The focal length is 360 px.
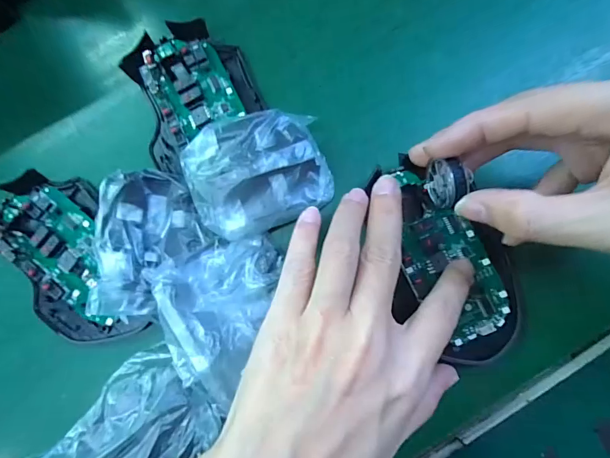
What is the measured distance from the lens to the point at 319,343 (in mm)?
143

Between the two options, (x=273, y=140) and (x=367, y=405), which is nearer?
(x=367, y=405)

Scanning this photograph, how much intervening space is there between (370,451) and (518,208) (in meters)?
0.108

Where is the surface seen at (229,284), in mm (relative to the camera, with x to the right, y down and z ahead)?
(-41, 30, 194)

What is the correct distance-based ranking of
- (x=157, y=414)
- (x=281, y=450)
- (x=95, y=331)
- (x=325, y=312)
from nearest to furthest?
(x=281, y=450)
(x=325, y=312)
(x=157, y=414)
(x=95, y=331)

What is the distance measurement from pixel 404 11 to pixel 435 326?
18.9 cm

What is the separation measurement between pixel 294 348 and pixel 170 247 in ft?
0.321

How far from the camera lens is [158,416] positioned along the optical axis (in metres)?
0.190

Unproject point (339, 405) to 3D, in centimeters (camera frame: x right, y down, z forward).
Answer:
(1.2, 6.4, 13.3)

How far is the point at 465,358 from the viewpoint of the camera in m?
0.195

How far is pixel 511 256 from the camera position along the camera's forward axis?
205mm

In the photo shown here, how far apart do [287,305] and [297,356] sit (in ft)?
0.073

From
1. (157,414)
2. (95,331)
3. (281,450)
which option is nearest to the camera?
(281,450)

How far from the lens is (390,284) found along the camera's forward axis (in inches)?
6.21

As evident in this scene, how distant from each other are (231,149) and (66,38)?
225 millimetres

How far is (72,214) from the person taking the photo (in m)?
0.216

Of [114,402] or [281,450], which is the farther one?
[114,402]

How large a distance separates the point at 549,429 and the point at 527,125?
0.159 metres

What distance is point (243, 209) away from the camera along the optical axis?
0.191 m

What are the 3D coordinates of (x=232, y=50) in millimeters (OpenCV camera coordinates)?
(-46, -112, 228)

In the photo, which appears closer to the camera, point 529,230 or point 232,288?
point 529,230

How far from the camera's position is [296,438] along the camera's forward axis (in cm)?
12.8

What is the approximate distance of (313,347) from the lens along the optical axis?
143mm
